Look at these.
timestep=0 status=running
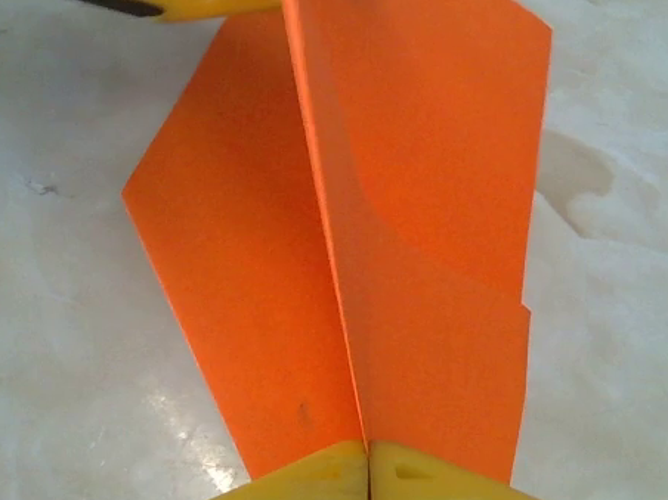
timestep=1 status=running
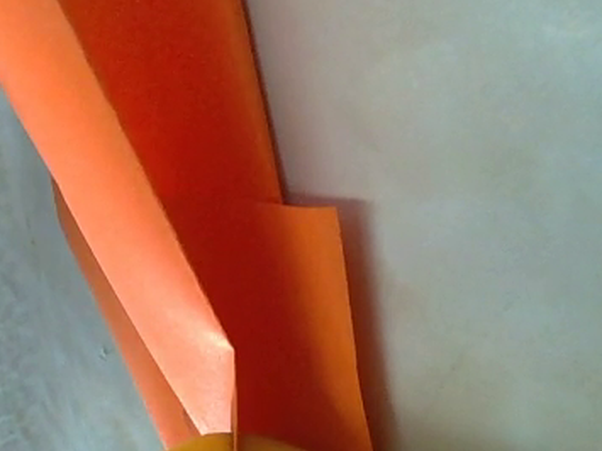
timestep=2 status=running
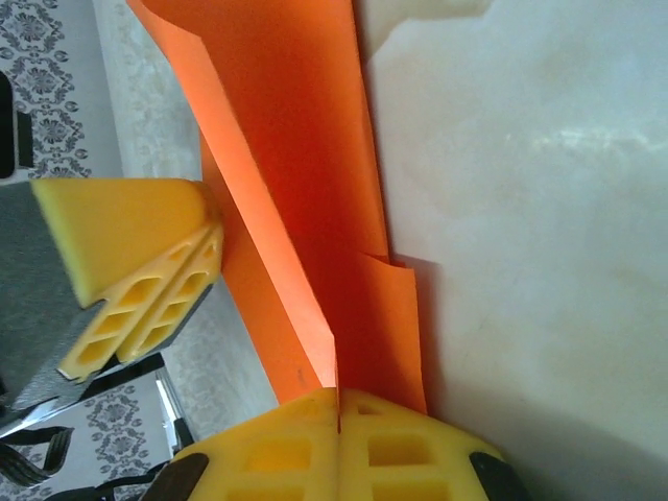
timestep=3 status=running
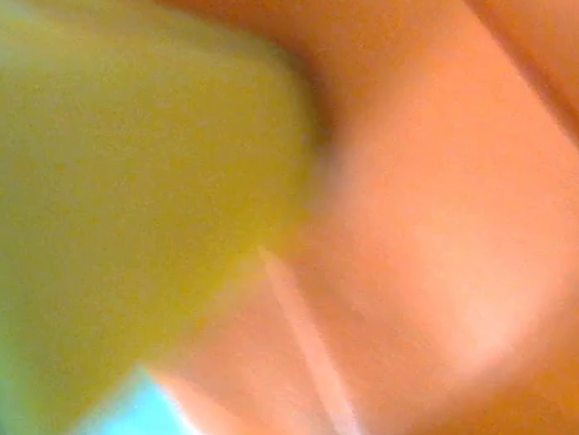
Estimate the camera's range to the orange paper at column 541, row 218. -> approximately 2.1 in
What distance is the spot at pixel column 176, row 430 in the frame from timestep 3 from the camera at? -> approximately 4.8 in
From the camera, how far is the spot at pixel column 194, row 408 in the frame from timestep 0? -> approximately 4.7 in
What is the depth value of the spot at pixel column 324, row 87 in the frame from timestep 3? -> approximately 2.6 in
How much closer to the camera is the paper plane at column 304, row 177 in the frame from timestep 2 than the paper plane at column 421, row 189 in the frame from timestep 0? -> 2.4 in
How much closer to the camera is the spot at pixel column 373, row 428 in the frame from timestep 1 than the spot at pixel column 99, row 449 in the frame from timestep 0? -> 1.3 in
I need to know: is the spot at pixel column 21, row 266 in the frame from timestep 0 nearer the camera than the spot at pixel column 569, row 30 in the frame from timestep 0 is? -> yes
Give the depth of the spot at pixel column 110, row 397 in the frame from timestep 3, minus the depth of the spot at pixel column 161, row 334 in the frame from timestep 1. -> -1.9 in
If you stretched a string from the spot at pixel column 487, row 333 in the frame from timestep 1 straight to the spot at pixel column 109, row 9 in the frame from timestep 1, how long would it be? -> approximately 2.2 in
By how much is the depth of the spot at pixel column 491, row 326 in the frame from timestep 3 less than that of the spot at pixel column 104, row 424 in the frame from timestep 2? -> 21.8 in
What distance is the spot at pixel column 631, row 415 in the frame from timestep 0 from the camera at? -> approximately 4.8 in
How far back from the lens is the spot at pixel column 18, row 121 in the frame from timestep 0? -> approximately 6.0 in
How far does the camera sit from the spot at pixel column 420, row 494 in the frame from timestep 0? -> approximately 2.8 in
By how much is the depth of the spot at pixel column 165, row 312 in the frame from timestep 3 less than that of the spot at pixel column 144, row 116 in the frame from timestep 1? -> 1.1 in
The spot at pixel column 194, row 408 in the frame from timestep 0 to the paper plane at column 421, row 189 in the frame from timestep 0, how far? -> approximately 2.8 in
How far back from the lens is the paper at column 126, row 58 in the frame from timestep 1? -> approximately 3.2 in
